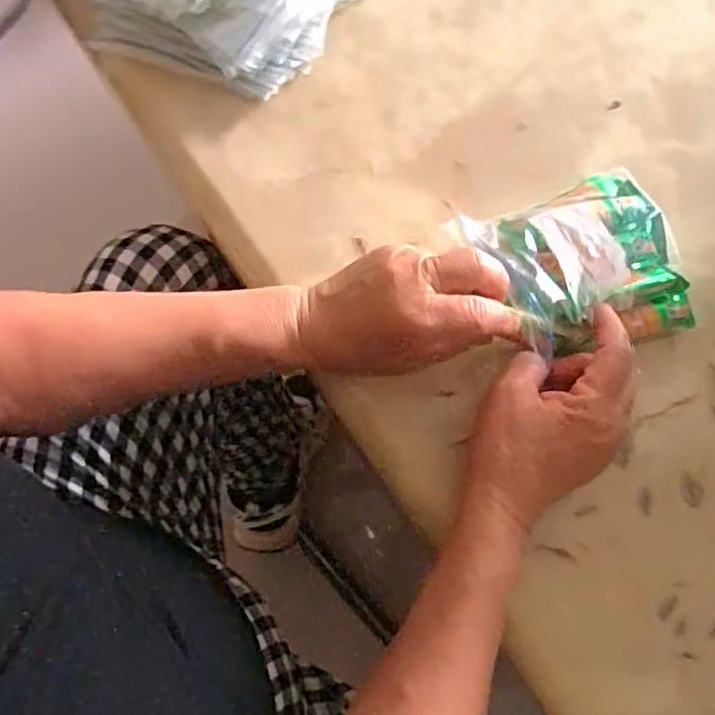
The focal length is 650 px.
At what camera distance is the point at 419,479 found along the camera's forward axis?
0.41 metres

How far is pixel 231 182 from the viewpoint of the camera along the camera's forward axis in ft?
1.48

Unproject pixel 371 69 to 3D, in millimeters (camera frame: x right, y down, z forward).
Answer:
(12, -205, 468)

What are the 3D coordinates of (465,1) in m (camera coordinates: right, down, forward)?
(0.081, -0.261, 0.477)

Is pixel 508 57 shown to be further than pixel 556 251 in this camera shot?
Yes

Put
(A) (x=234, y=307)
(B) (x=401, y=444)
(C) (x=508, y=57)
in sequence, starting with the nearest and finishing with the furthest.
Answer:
(A) (x=234, y=307)
(B) (x=401, y=444)
(C) (x=508, y=57)

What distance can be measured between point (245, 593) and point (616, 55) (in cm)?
45.8

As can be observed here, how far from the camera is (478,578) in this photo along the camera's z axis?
319 mm

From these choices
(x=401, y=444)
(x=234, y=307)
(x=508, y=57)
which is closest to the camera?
(x=234, y=307)

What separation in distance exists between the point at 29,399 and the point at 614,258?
337 mm

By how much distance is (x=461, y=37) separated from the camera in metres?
0.47

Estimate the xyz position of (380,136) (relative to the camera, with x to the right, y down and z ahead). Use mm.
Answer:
(18, -153, 452)

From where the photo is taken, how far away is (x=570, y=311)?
1.195 feet

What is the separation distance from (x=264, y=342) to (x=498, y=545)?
0.548ft

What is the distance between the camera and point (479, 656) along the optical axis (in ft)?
1.01

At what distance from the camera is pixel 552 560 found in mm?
373

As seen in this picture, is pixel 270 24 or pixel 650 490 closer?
pixel 650 490

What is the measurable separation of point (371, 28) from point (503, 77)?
102 mm

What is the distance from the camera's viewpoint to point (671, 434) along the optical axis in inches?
15.29

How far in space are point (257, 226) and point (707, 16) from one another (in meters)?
0.36

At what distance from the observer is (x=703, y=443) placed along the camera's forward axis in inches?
15.22

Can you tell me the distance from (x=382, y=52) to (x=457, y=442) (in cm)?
28.5

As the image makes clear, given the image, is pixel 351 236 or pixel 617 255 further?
pixel 351 236
